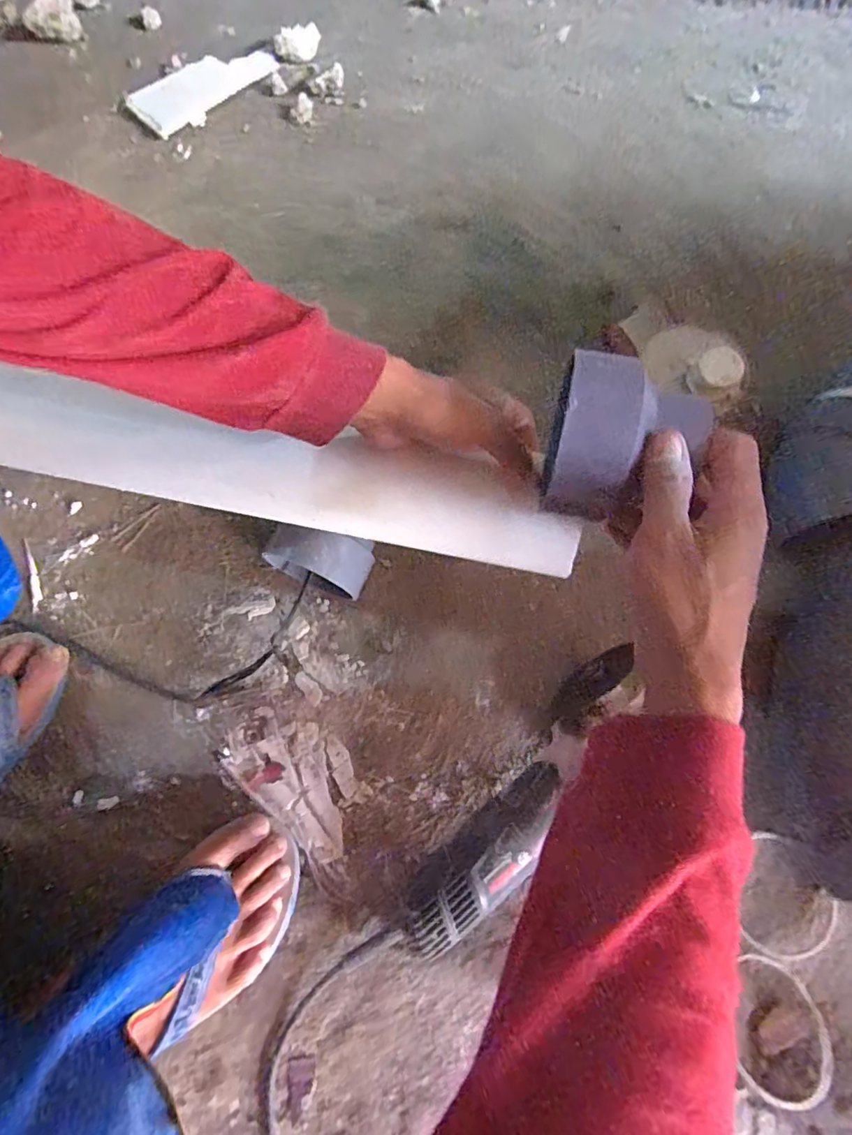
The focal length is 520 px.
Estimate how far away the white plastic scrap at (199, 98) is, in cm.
76.9
